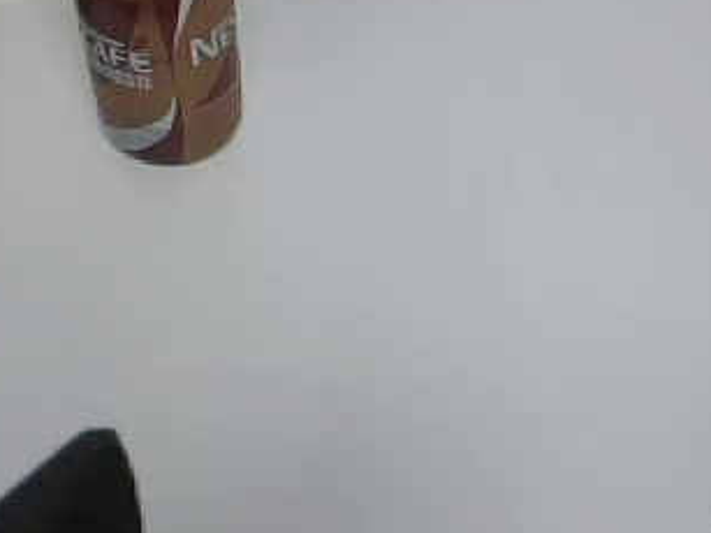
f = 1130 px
Q: For the point at (x=251, y=510) and the point at (x=130, y=517), which is farther from the camera? Tell me briefly.
A: That would be the point at (x=251, y=510).
Q: What's nearer the camera in this picture, the point at (x=656, y=406) or the point at (x=573, y=149)? Tell me briefly.
A: The point at (x=656, y=406) sits closer.
Q: How far does the point at (x=33, y=385) lie from the point of view of this shot? Tell me briefly.
A: The camera is 39.0 cm from the point at (x=33, y=385).
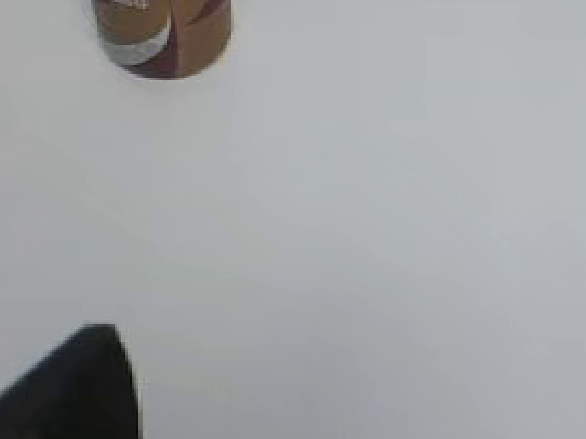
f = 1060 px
Q: How far does the point at (x=539, y=94) lie from the point of view of this shot? Tell me briefly.
A: The camera is 44.5 cm from the point at (x=539, y=94).
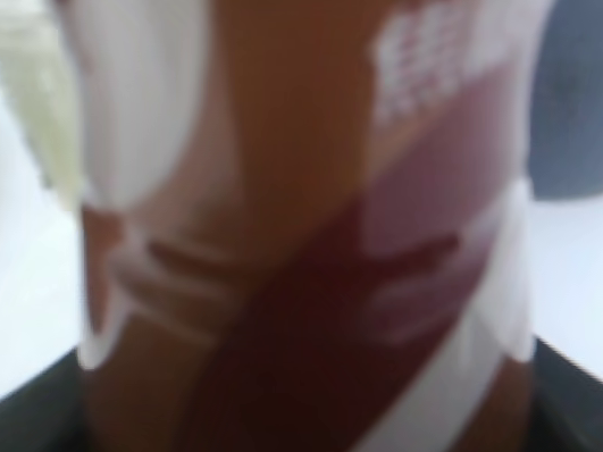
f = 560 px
Q: How far does the point at (x=584, y=49) lie from the point of view of this shot? Tell me briefly.
A: The camera is 14.2 cm from the point at (x=584, y=49).
